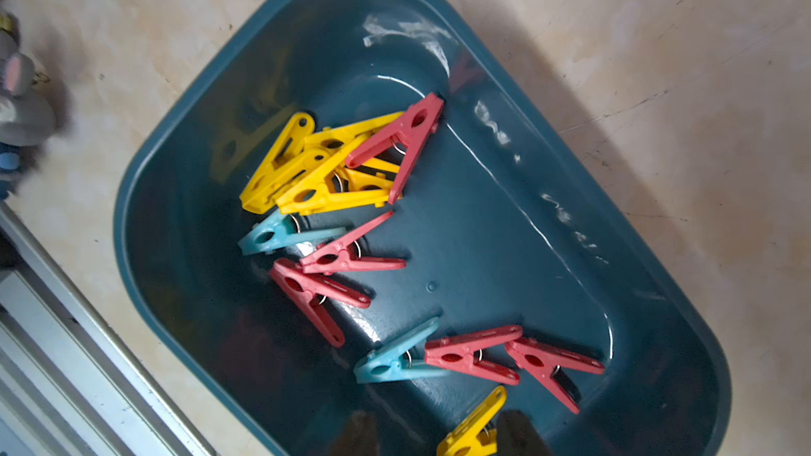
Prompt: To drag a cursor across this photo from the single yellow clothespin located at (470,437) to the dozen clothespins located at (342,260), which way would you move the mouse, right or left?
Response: left

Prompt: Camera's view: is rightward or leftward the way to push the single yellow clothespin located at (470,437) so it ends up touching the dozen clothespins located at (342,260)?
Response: leftward

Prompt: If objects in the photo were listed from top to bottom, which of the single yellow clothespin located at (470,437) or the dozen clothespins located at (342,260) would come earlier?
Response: the dozen clothespins

